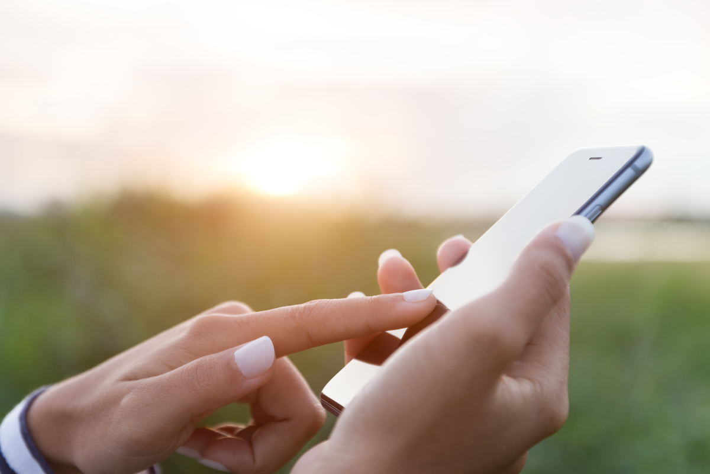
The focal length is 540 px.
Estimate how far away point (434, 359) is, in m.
0.119
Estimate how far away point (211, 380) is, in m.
0.152
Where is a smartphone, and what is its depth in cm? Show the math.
Pixel: (502, 248)
Endpoints: (320, 399), (641, 146)
Apparent span = √((641 − 320)² + (399 − 146)²) = 409 px
Actual span ≈ 13.0 cm
Depth = focal length × actual span / apparent span = 540 × 13.0 / 409 = 17.2 cm
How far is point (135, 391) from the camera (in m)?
0.157
